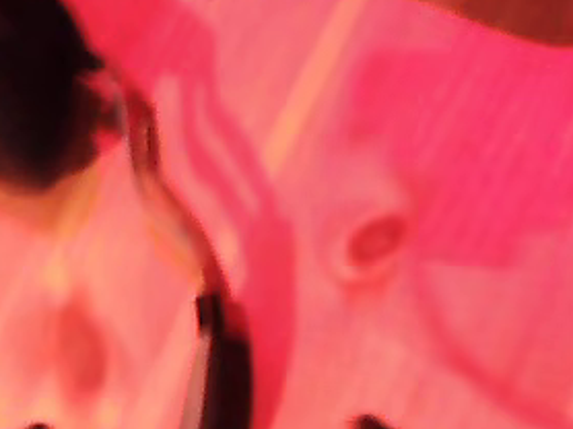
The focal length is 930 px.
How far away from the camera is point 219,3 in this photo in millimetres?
266

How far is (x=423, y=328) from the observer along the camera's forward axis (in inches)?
9.07

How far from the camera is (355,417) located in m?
0.228

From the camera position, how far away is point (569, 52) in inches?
9.49

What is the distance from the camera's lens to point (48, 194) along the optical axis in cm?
26.2

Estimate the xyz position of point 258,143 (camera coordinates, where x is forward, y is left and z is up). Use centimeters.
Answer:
(25.2, 0.8, 1.9)

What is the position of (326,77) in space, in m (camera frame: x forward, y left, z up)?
(0.253, -0.010, 0.037)

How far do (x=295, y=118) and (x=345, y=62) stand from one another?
0.020 meters

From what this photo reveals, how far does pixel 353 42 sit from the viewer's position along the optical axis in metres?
0.254

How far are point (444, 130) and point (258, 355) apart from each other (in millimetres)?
74

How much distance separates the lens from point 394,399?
0.747ft

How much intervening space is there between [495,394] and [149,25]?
0.455 ft

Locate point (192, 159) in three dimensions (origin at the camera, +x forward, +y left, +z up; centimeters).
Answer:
(25.5, 2.6, 1.5)

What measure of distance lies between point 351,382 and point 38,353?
0.284 feet

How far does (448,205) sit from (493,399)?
0.158ft

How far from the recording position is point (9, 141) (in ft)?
0.741

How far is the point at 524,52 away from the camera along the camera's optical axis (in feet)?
0.799

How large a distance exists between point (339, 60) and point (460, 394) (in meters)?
0.092
